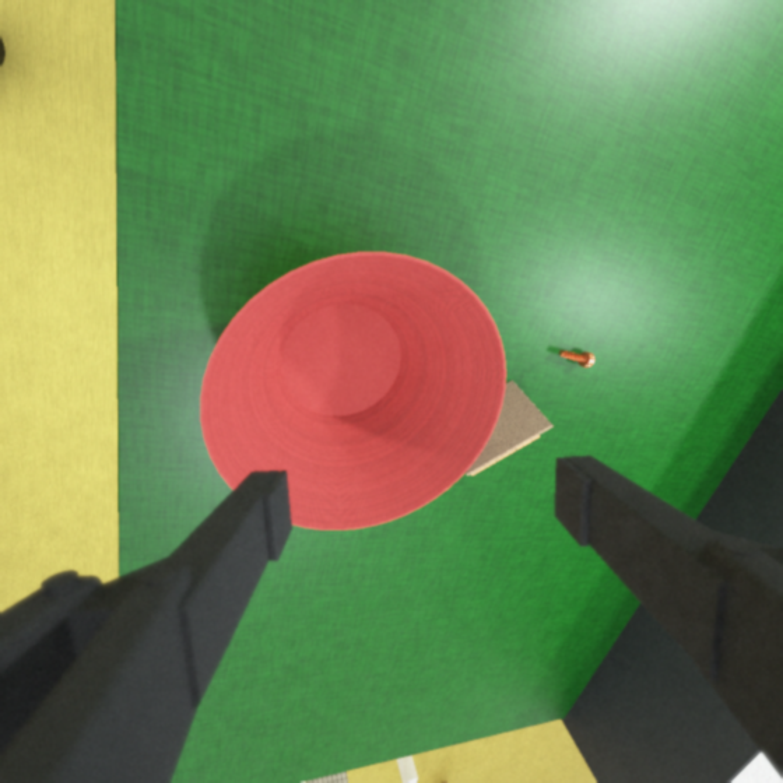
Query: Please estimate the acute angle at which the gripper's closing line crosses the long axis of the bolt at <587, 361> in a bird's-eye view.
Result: 21 deg
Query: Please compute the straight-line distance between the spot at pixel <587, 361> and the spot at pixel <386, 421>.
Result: 25.5 cm
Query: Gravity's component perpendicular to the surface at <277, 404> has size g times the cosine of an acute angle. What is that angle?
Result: 58 deg
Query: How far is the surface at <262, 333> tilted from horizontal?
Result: 59 deg
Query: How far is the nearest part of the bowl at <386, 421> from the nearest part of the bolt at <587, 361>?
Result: 16.3 cm
